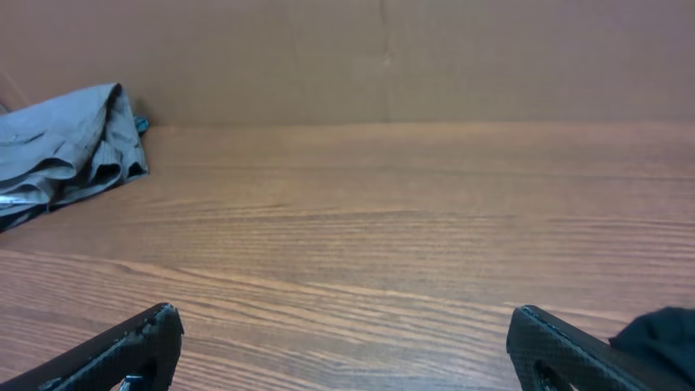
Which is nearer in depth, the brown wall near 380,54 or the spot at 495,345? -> spot at 495,345
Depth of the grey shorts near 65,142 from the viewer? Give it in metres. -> 0.497
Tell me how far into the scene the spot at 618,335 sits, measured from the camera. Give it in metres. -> 0.253
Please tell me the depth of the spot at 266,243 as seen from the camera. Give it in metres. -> 0.388
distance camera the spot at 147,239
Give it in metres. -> 0.419
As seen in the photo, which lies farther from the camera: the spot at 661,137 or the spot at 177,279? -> spot at 661,137
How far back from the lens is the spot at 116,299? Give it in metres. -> 0.344
